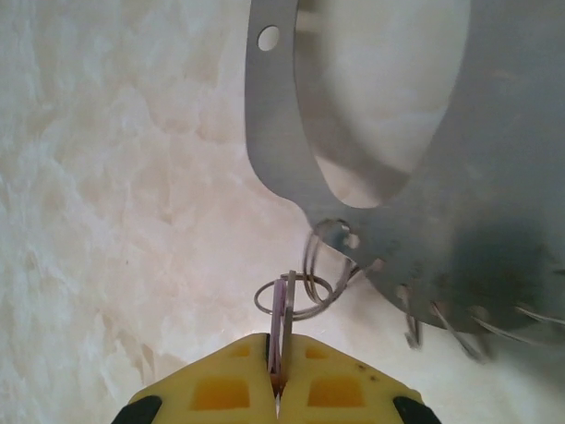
Tell me the distance from the viewpoint to the key at (280, 312). Report lengths in cm.
About 7.8 centimetres.
Find the depth of point (331, 244). Report lengths in cm.
About 12.7 centimetres.
How far is the table at (92, 177) from me, looking through this camera (cm)?
About 20.8 centimetres.
Tell me: point (230, 86) or point (445, 143), which is nearer the camera?
Point (445, 143).
What is the distance between the camera and point (372, 304) (cm)?
About 12.0 centimetres.
Depth to point (107, 233), please. Report lengths in cm.
About 19.9 centimetres.
Point (372, 304) from the table at (92, 177), distance (cm)?
About 17.2 centimetres.
